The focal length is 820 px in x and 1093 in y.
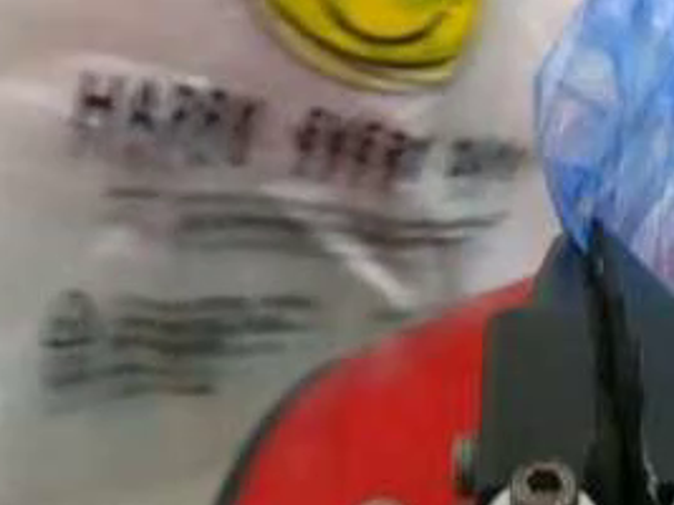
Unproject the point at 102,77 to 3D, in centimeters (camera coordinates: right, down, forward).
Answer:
(-7.6, -4.4, 29.8)

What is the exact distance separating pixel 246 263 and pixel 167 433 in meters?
0.060

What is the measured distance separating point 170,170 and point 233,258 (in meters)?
0.040

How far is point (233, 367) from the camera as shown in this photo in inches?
14.18

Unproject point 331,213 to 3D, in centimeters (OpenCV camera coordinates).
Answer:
(-0.1, -1.2, 36.3)

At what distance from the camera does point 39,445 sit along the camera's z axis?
1.070 ft

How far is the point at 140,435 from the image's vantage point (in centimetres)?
34.8

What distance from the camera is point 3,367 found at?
1.014 ft

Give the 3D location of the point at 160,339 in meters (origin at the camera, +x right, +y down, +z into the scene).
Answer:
(-0.066, 0.026, 0.339)

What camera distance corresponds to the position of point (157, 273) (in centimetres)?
33.1

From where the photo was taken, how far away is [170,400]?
350mm

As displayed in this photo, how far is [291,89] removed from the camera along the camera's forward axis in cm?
33.9

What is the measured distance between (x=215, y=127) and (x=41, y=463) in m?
0.112

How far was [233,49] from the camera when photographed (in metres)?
0.322

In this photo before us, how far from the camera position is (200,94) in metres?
0.320
